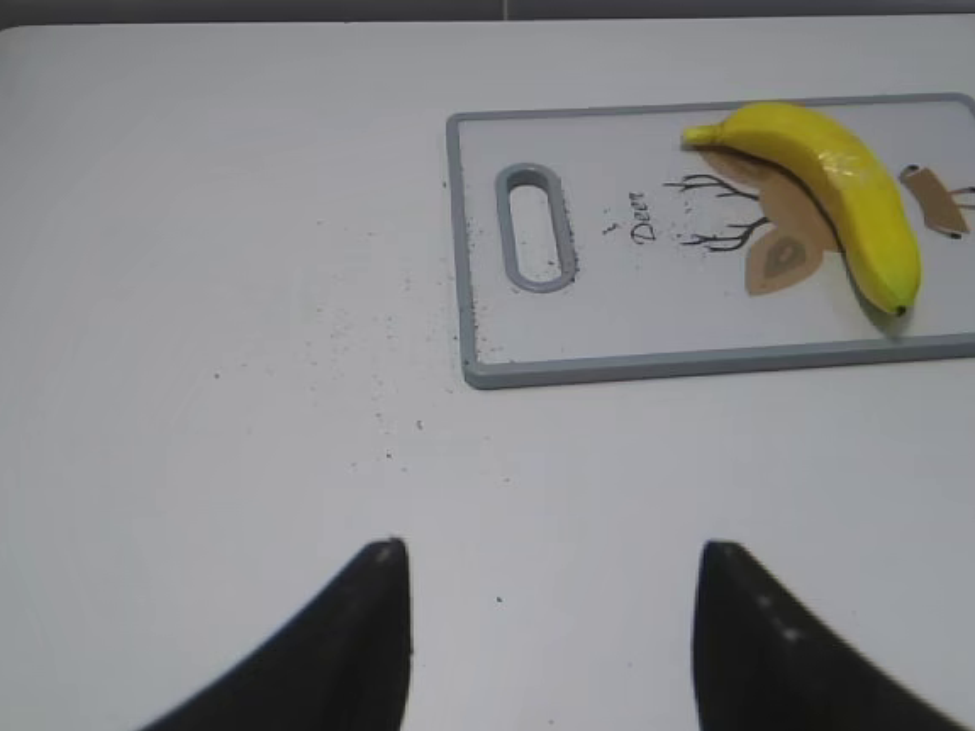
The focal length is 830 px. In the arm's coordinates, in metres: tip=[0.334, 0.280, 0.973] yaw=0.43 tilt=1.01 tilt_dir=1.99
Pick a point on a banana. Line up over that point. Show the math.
Banana: pixel (831, 170)
Spot straight below the gripper: below the image
Gap right in the image: about 0.162 m
Gap up in the image: about 0.334 m
Image right, in the arm's axes = (cos(yaw), sin(yaw)) = (cos(0.43), sin(0.43)) = (0.909, 0.417)
Image up, in the arm's axes = (-sin(yaw), cos(yaw)) = (-0.417, 0.909)
Move = gap right * image right + gap up * image up = 0.162 * (0.909, 0.417) + 0.334 * (-0.417, 0.909) = (0.008, 0.371) m
Target = tip + move = (0.334, 0.280) + (0.008, 0.371) = (0.342, 0.651) m
Length of the move = sqrt(0.008^2 + 0.371^2) = 0.371 m
Already lined up (within 0.02 m)? 0.371 >= 0.02, so no
